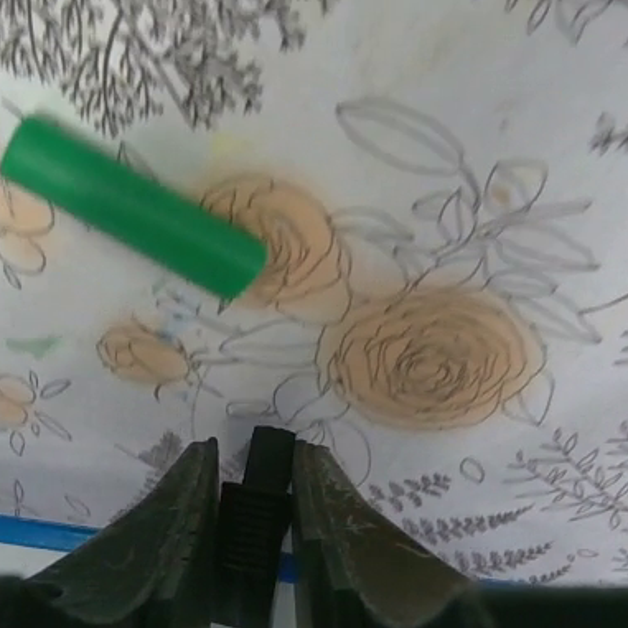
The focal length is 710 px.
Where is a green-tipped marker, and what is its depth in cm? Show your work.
Position in the image: (55, 165)
Edge pixels: (10, 140), (257, 275)
Apparent size = sqrt((257 - 10)^2 + (275 - 140)^2) = 281 px
Physical size ≈ 4.2 cm
Distance from the camera = focal length * physical size / apparent size = 710 * 4.2 / 281 = 10.6 cm
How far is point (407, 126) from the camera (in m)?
0.10
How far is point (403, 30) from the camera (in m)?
0.09
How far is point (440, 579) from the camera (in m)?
0.08
